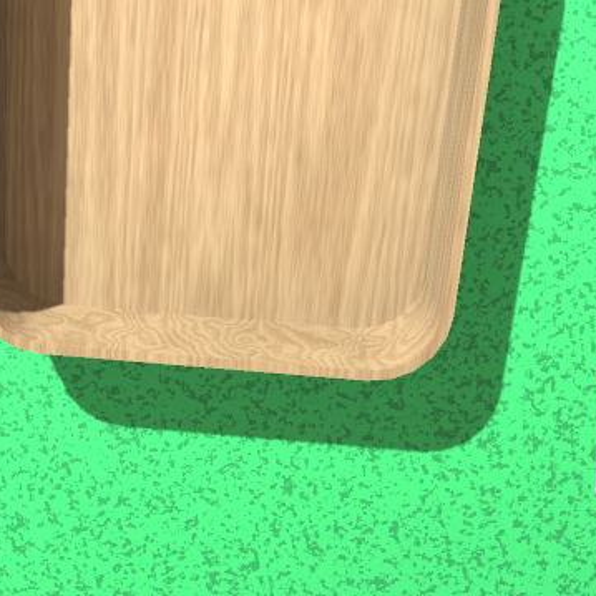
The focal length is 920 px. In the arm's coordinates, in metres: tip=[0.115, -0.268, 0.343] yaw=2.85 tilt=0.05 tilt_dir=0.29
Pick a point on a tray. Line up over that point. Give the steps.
Tray: at (229, 73)
Going straight down, the gripper lands at: (245, 82)
Error right in the image ≈ -0.006 m
Error up in the image ≈ 0.003 m
Image right, in the arm's axes = (cos(yaw), sin(yaw)) = (cos(2.85), sin(2.85)) = (-0.958, 0.287)
Image up, in the arm's axes = (-sin(yaw), cos(yaw)) = (-0.287, -0.958)
Move = error right × image right + error up × image up = -0.006 × (-0.958, 0.287) + 0.003 × (-0.287, -0.958) = (0.005, -0.005) m
Goal = tip + move = (0.115, -0.268) + (0.005, -0.005) = (0.120, -0.273) m
Length of the move = √(0.005² + (-0.005)²) = 0.007 m
Already lined up (within 0.02 m)? 0.007 < 0.02, so yes
